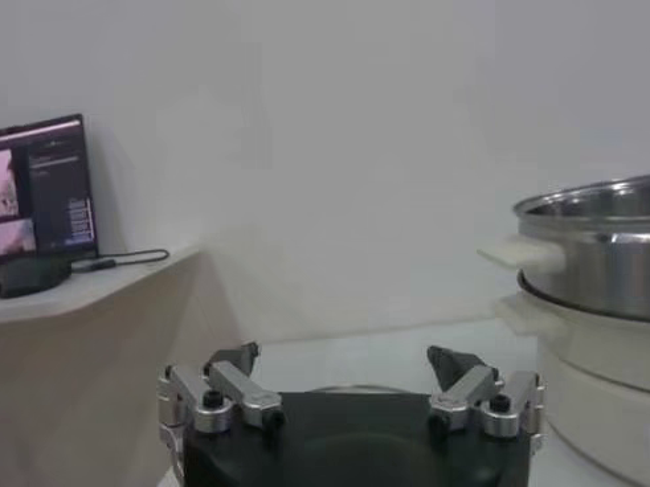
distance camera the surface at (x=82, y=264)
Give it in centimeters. 66 centimeters or so.
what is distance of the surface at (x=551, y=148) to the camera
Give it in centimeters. Looks like 67 centimeters.
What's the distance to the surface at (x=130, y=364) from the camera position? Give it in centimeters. 85 centimeters from the camera.
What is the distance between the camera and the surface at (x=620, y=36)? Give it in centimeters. I'd say 63 centimeters.
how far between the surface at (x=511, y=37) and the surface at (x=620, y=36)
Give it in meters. The distance is about 0.15 meters.
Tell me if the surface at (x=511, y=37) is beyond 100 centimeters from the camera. No.
